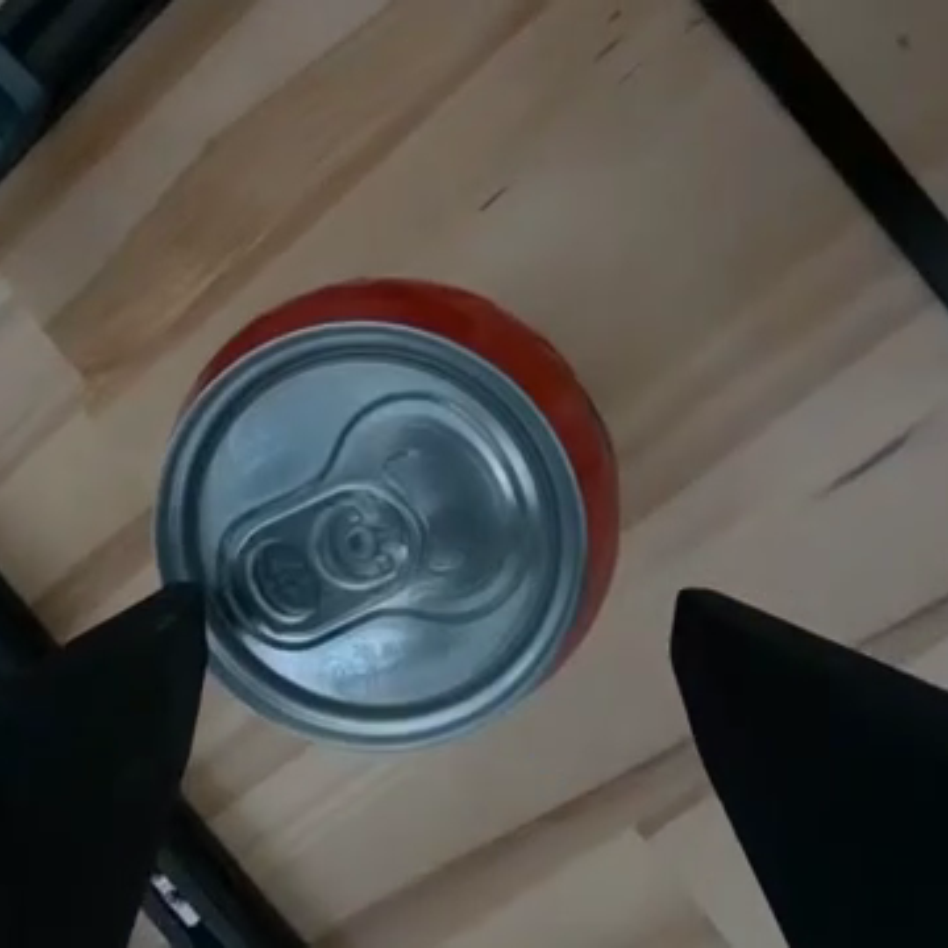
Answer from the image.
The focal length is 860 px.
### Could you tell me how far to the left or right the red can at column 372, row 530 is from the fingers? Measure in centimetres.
left: 1.0

